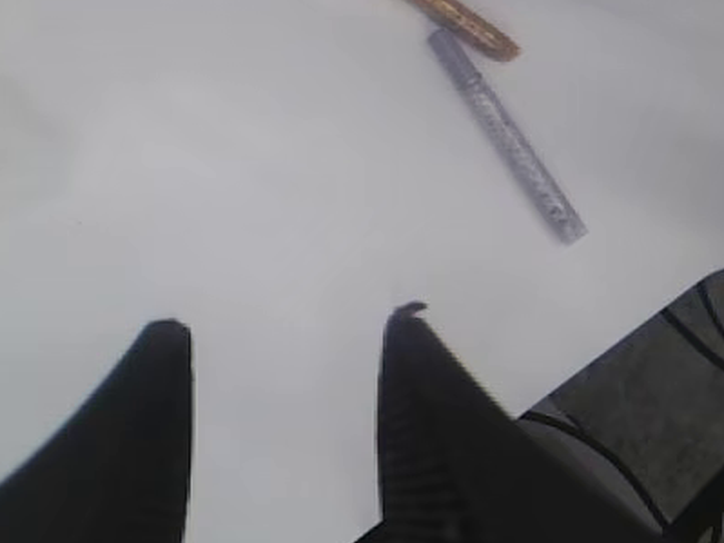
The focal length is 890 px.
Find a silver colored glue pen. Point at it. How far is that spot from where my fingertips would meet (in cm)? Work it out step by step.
Where the fingertips would meet: at (288, 384), depth ≈ 12.0 cm
Silver colored glue pen: at (449, 51), depth ≈ 45.7 cm
Ahead = object depth − fingertip depth = 45.7 − 12.0 = 33.7 cm
Right of the fingertips ≈ 8.9 cm
Down from the fingertips ≈ -8.1 cm
Total distance = √(ahead² + right² + down²) = √(33.7² + 8.9² + (-8.1)²) = 35.8 cm
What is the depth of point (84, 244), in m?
0.420
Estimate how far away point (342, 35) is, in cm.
45.5
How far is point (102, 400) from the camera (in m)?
0.095
